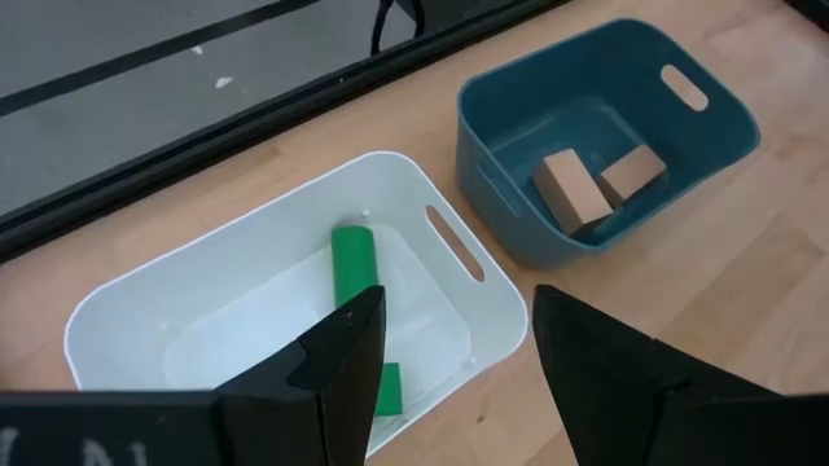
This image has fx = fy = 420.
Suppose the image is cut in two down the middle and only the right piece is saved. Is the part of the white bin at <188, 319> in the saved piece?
no
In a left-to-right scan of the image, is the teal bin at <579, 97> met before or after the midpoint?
after
